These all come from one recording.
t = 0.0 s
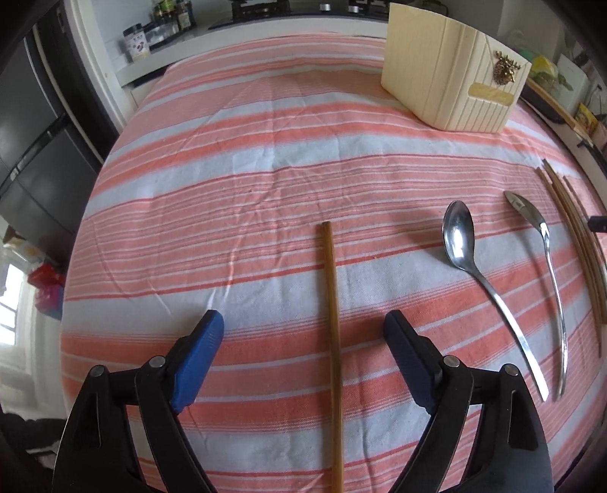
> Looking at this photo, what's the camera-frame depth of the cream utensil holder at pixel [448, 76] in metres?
0.138 meters
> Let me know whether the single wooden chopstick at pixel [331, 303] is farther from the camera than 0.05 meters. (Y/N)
Y
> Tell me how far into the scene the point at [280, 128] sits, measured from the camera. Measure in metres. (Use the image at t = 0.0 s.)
0.184 meters
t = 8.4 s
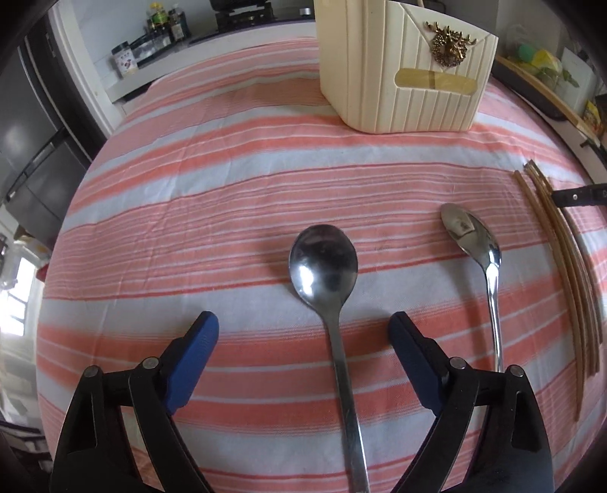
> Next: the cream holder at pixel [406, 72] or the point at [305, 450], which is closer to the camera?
the point at [305, 450]
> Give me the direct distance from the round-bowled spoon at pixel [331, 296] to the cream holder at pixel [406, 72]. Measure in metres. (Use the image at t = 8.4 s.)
0.176 meters
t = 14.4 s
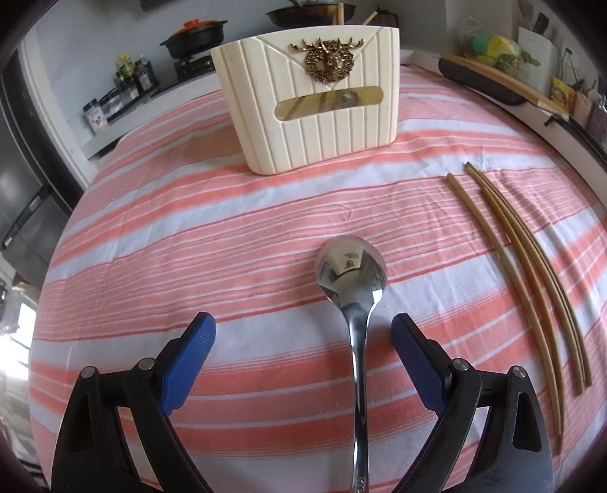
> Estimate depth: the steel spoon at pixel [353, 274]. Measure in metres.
0.119 meters
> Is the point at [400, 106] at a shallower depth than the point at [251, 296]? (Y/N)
N
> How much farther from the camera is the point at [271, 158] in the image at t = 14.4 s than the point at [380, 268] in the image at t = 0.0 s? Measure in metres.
0.064 meters
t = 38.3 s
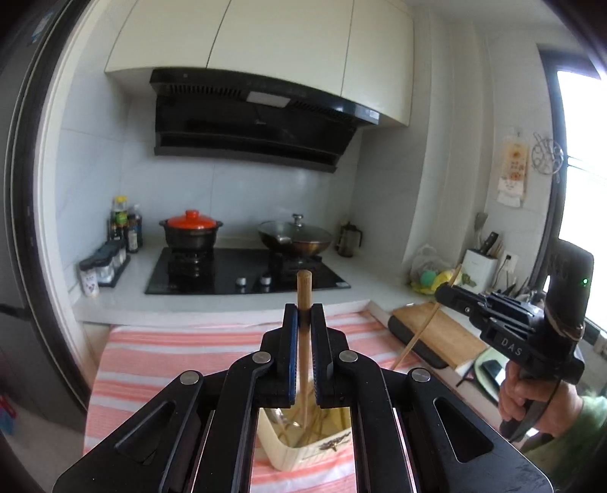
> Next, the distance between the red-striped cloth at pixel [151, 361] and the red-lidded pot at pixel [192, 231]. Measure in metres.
0.451 meters
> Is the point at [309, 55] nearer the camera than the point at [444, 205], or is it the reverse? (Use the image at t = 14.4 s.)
the point at [309, 55]
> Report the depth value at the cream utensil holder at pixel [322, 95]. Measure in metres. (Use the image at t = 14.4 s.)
0.156 meters
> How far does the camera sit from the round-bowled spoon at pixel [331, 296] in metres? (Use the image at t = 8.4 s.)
0.116 meters
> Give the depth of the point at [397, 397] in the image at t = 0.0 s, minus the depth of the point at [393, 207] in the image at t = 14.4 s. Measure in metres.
-0.067 meters
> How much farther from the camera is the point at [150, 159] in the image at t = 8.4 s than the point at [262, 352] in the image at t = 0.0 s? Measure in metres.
0.090 meters
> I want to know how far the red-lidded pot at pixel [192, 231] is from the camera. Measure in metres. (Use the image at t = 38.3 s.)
0.745 meters
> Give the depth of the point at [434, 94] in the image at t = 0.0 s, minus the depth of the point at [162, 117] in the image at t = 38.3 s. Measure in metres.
-0.529 meters
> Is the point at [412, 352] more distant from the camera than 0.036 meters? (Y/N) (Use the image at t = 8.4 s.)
Y
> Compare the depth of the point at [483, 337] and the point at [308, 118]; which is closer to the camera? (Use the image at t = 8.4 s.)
the point at [483, 337]
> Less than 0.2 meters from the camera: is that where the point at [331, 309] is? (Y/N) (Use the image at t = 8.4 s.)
Y
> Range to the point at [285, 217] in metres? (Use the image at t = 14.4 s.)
0.170 meters
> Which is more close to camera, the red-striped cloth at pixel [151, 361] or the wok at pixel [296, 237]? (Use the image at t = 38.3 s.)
the red-striped cloth
